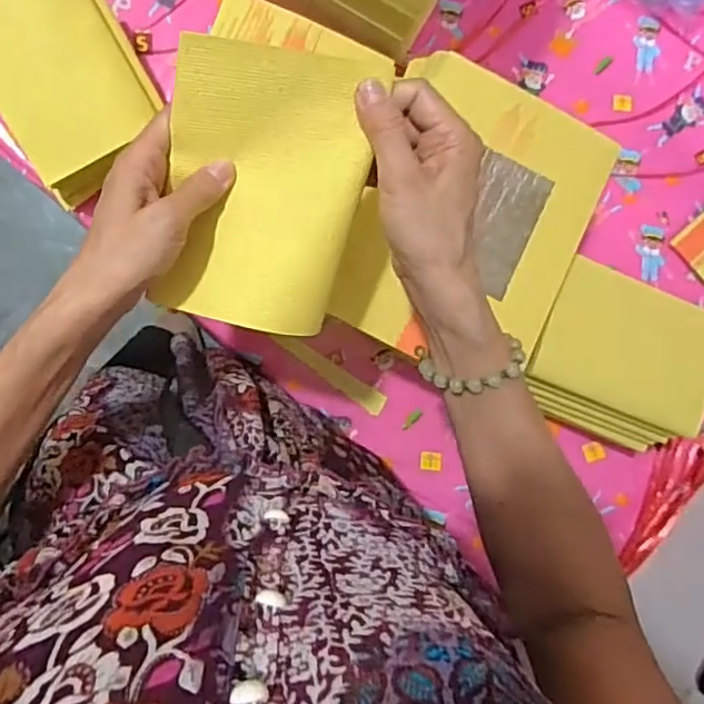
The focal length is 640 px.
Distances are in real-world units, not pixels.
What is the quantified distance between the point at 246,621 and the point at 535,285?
1.172ft

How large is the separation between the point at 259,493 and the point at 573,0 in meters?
0.633

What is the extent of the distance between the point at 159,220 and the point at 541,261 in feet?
1.061

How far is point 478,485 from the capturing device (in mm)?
409

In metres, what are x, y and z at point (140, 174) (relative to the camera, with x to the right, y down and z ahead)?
(-0.116, -0.098, 0.324)

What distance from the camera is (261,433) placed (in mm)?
458

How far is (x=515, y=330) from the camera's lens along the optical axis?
1.726 feet

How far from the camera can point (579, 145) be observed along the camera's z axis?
1.667 feet

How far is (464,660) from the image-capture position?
0.267m

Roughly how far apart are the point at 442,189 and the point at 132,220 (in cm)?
16.4

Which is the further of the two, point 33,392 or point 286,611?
point 33,392

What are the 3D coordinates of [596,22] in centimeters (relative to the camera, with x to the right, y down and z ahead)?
(26.5, -36.5, 68.6)

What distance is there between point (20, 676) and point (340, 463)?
306 millimetres

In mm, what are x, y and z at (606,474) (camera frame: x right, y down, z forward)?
(253, 114, 725)

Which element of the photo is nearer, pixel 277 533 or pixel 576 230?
pixel 277 533

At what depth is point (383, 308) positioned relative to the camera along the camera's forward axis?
19.25 inches

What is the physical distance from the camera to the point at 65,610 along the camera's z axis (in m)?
0.245

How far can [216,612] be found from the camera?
0.259 meters

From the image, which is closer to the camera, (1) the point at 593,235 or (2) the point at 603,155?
(2) the point at 603,155

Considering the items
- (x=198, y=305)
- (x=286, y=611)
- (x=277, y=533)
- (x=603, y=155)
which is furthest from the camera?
(x=603, y=155)

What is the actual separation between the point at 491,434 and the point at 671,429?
0.951 feet

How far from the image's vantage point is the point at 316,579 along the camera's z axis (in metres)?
0.306

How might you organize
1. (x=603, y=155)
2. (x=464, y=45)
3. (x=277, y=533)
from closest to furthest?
(x=277, y=533) < (x=603, y=155) < (x=464, y=45)
